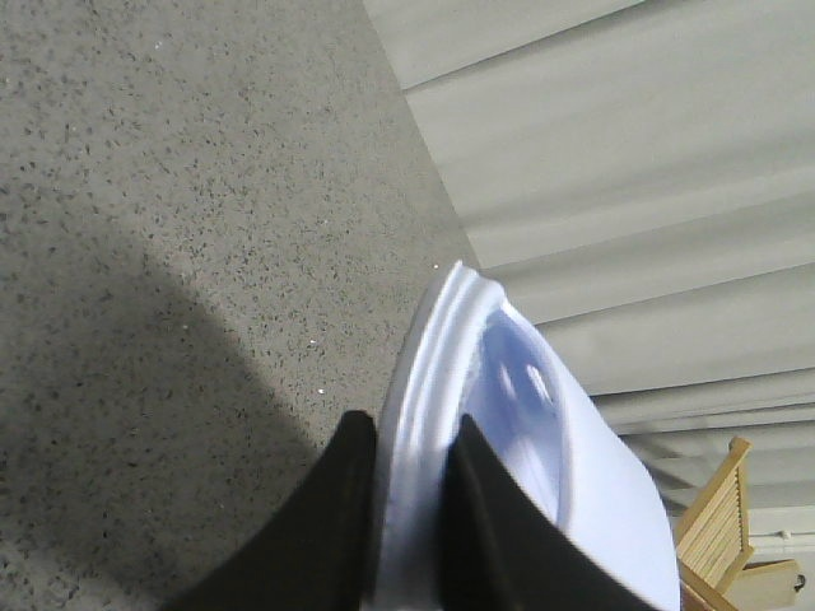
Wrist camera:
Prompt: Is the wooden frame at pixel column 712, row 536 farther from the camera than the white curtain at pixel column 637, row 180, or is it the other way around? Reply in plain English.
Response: That would be the wooden frame.

